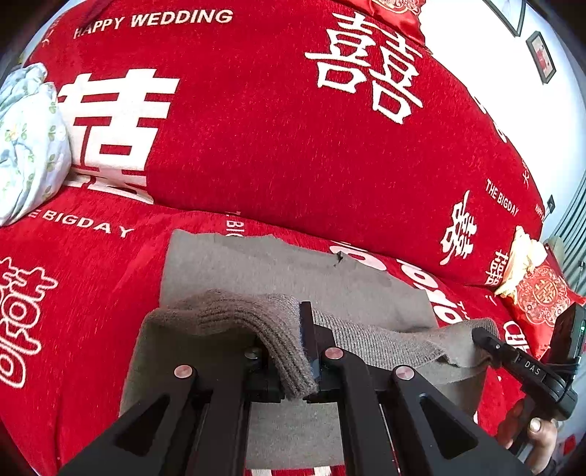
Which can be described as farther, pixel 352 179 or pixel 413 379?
pixel 352 179

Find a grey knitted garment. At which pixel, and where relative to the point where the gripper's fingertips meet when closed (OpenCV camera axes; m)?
(256,322), offset (-0.016, -0.005, -0.042)

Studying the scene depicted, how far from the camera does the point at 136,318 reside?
196mm

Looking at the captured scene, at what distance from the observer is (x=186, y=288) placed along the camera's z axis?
23.3 centimetres

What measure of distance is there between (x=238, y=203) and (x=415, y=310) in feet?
1.231

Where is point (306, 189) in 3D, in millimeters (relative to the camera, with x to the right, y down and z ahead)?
(20, -107, 387)

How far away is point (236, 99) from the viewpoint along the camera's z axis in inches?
12.42

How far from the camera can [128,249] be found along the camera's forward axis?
0.915ft

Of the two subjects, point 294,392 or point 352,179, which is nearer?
point 294,392

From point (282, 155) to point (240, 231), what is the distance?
152mm

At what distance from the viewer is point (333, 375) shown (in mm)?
74

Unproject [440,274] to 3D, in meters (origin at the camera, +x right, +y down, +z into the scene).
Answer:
(0.422, 0.068, 0.555)

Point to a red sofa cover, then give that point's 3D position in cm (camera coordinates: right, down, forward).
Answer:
[256, 146], at (-6.4, -17.3, 34.3)

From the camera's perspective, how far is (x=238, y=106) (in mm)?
319

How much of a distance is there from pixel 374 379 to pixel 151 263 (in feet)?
1.006

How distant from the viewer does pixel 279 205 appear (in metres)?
0.404

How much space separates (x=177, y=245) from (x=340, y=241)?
1.075ft

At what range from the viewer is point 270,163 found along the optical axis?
35.8 centimetres

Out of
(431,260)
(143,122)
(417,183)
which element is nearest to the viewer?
(143,122)
